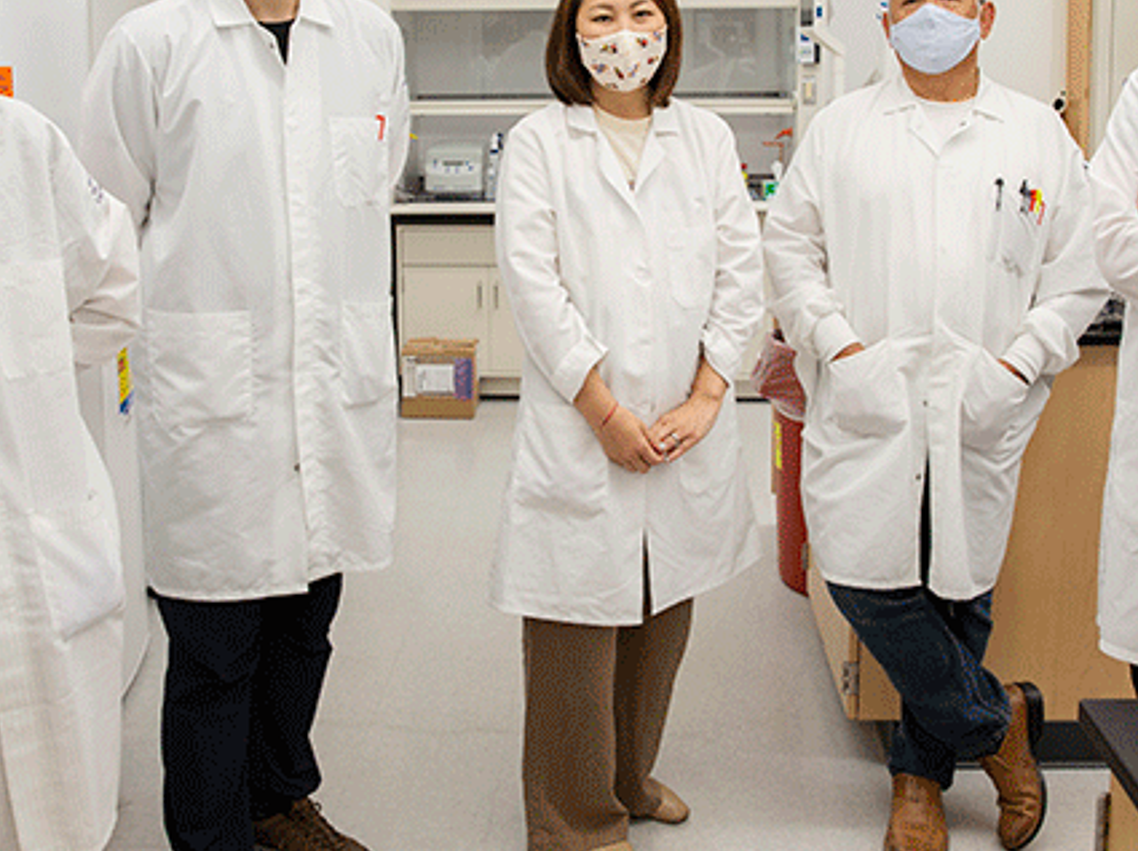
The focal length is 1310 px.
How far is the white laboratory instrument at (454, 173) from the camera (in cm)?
557.8
